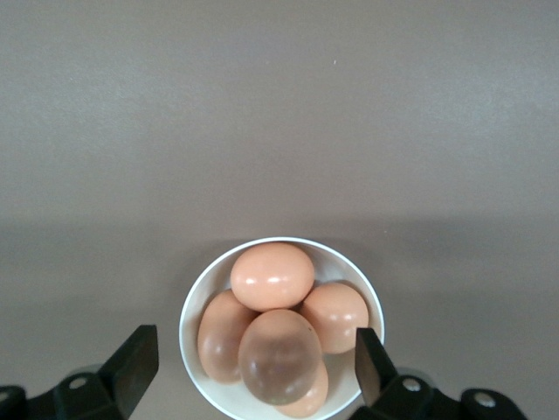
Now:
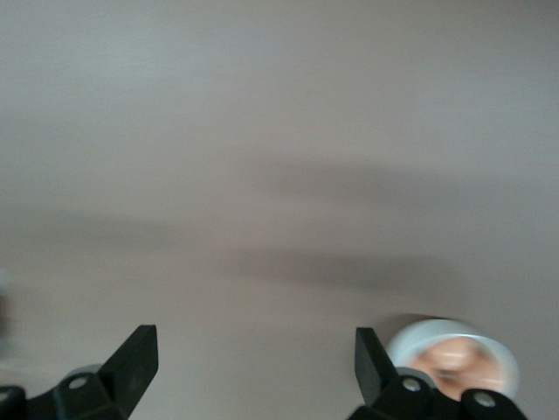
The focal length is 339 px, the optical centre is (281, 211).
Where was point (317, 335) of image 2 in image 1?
[96, 295]
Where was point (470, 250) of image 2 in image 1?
[302, 120]
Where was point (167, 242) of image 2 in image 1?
out of view
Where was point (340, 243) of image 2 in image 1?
[92, 134]
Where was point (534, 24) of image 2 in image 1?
out of view
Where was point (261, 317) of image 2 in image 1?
[0, 274]
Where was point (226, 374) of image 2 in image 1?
out of view
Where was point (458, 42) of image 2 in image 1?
out of view
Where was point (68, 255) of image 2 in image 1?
out of view
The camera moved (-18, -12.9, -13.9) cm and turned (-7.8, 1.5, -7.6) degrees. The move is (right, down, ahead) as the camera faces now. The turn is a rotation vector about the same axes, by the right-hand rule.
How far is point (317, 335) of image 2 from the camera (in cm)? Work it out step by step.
In image 1: (96, 295)
Lens distortion: small
With the camera's turn undone = (96, 295) rotated by (7.8, -1.5, 7.6) degrees = (82, 223)
Shift in x = 82 - 317 = -235 px
Pixels from centre = 82 - 281 = -199 px
Depth = (focal length * move right - pixels from centre * move ahead) / shift = (339 * (-18) - (-199) * (-13.9)) / (-235) = (-6102 - 2766.1) / (-235) = -8868.1 / (-235) = 37.7 cm
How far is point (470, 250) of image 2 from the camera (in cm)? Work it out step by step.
In image 1: (302, 120)
Lens distortion: small
With the camera's turn undone = (302, 120) rotated by (7.8, -1.5, 7.6) degrees = (309, 72)
Shift in y = 72 - 250 = -178 px
Pixels from centre = 72 - 211 = -139 px
Depth = (focal length * move down - pixels from centre * move ahead) / shift = (339 * (-12.9) - (-139) * (-13.9)) / (-178) = (-4373.1 - 1932.1) / (-178) = -6305.2 / (-178) = 35.4 cm
